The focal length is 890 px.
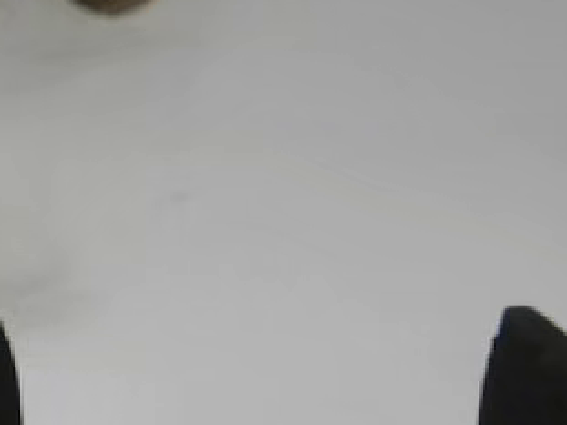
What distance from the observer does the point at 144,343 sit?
0.373 meters

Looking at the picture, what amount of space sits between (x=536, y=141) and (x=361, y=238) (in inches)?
3.88

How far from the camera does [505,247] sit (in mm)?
391

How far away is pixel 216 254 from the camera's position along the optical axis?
39.5cm

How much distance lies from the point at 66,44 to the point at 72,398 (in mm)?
204

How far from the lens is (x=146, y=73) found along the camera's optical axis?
460 millimetres

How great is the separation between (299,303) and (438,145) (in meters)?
0.106

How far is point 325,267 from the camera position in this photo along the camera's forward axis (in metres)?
0.389

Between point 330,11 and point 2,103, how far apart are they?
0.178 meters

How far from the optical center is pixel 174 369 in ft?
1.201

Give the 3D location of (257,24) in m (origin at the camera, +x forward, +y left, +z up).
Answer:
(0.477, 0.014, 0.101)

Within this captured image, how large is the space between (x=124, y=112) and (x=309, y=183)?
0.103 m

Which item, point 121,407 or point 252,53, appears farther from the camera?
point 252,53

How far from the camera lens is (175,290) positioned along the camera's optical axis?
0.387 meters

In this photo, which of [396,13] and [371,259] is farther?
[396,13]

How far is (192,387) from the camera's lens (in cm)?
36.1

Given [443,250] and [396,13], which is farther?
[396,13]

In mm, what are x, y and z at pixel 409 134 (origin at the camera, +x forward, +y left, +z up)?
(428, -60, 38)

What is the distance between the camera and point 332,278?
0.386 meters

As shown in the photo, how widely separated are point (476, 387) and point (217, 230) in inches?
5.14

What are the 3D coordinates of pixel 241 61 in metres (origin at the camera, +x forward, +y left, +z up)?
(0.462, 0.022, 0.078)
